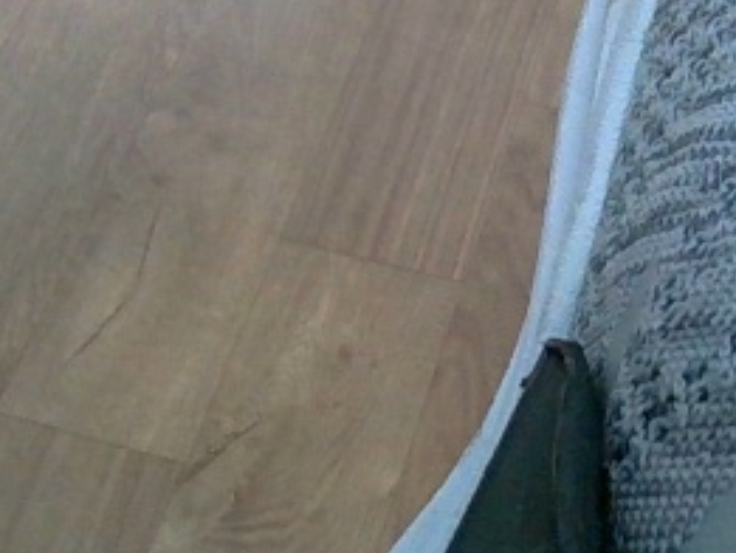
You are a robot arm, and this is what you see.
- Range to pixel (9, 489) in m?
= 0.620
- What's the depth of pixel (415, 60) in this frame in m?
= 0.718
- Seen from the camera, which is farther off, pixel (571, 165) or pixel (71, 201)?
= pixel (71, 201)
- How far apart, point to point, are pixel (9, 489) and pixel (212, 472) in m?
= 0.105
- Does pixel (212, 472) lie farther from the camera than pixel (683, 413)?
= Yes
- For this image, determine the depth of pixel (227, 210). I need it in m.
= 0.677
